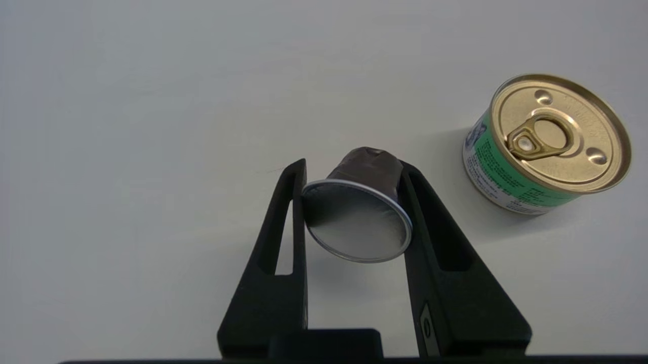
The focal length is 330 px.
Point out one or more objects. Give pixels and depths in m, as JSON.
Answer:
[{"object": "tin can", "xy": [547, 144], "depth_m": 0.151}, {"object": "coffee capsule", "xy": [361, 215], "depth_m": 0.098}, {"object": "table", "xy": [127, 101], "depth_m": 0.183}]

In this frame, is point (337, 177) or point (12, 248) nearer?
point (337, 177)

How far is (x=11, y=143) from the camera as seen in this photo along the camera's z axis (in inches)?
6.51

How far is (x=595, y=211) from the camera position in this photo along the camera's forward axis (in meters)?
0.18

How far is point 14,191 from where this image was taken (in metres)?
0.15

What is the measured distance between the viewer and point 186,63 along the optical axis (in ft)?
0.65

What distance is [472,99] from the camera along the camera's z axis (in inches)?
8.11

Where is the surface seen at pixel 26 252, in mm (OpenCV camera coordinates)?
(-134, 29, 143)

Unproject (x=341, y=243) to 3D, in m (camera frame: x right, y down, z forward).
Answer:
(0.004, 0.019, 0.106)

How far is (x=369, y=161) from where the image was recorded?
10.3 centimetres

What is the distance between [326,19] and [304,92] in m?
0.07

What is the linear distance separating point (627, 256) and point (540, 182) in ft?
0.25

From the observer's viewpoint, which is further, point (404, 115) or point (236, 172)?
point (404, 115)

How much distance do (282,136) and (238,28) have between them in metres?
0.09

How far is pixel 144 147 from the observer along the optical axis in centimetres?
17.1

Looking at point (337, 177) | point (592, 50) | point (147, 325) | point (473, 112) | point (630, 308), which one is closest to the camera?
point (337, 177)

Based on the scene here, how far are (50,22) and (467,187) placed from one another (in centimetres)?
27.2

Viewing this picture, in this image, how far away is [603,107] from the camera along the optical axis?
161 mm
